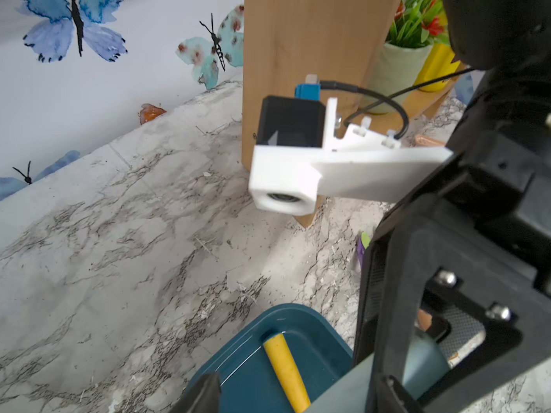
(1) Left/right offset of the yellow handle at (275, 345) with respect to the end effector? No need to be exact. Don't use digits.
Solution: Two centimetres to the left
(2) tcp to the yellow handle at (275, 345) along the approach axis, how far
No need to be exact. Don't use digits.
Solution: Fifteen centimetres
